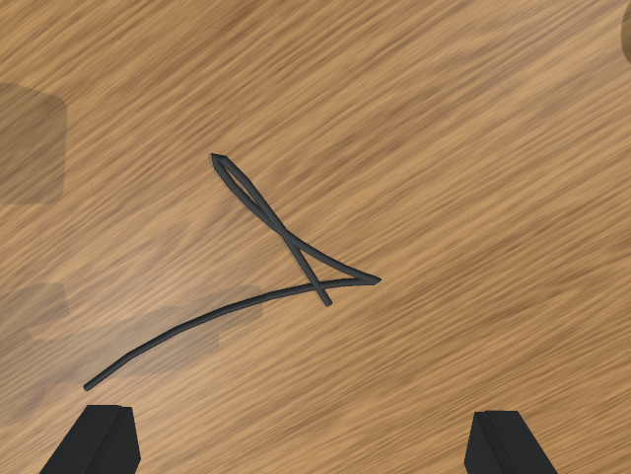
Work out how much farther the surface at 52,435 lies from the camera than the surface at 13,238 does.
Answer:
3.9 centimeters
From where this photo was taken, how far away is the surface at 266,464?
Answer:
24.5 centimeters
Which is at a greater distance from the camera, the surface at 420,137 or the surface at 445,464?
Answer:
the surface at 445,464
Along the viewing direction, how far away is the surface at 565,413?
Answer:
23.9 centimeters
